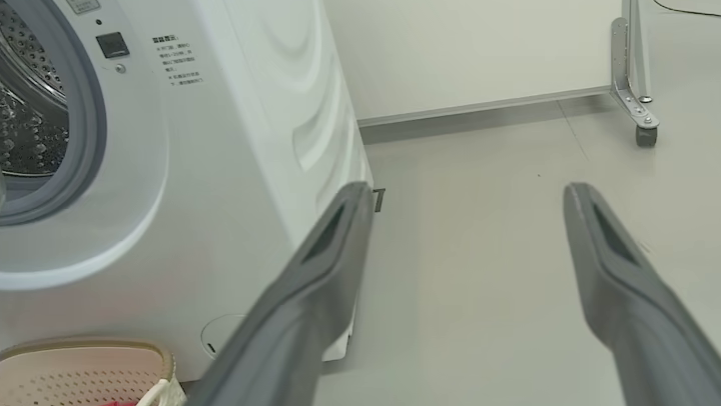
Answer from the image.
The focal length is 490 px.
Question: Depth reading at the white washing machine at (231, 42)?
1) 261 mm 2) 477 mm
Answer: 2) 477 mm

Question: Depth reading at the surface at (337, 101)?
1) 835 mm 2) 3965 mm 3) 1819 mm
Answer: 1) 835 mm

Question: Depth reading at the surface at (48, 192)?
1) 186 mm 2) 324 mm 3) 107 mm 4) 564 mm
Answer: 4) 564 mm

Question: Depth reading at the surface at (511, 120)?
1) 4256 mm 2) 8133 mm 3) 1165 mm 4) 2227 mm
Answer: 3) 1165 mm

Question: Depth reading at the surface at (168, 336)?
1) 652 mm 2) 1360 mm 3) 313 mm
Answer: 1) 652 mm

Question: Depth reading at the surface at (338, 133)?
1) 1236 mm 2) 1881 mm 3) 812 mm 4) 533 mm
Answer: 3) 812 mm

